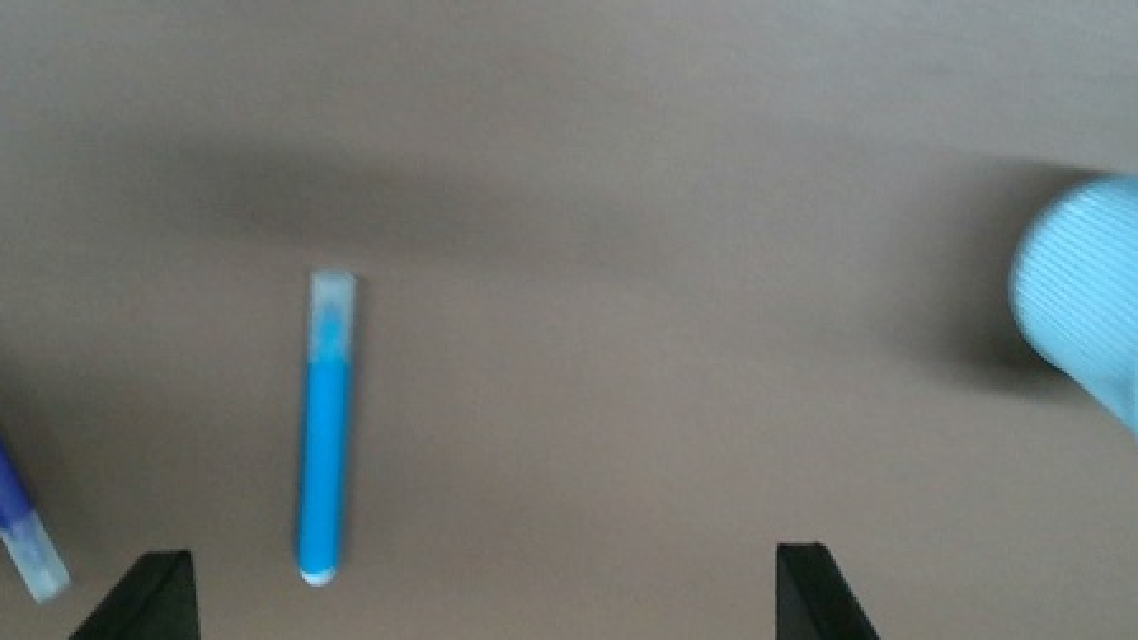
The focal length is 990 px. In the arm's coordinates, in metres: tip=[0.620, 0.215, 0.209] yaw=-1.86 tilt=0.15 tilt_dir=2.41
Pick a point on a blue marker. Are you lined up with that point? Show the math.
Blue marker: at (328, 425)
Spot straight below the gripper: (553, 224)
Offset right in the picture ≈ -0.087 m
Offset up in the picture ≈ -0.078 m
Picture right, in the arm's axes = (cos(yaw), sin(yaw)) = (cos(-1.86), sin(-1.86)) = (-0.285, -0.958)
Picture up, in the arm's axes = (-sin(yaw), cos(yaw)) = (0.958, -0.285)
Move = offset right × picture right + offset up × picture up = -0.087 × (-0.285, -0.958) + (-0.078) × (0.958, -0.285) = (-0.050, 0.106) m
Target = tip + move = (0.620, 0.215) + (-0.050, 0.106) = (0.570, 0.321) m
Length of the move = √((-0.050)² + 0.106²) = 0.117 m
Lined up (within 0.02 m)? 0.117 ≥ 0.02, so no
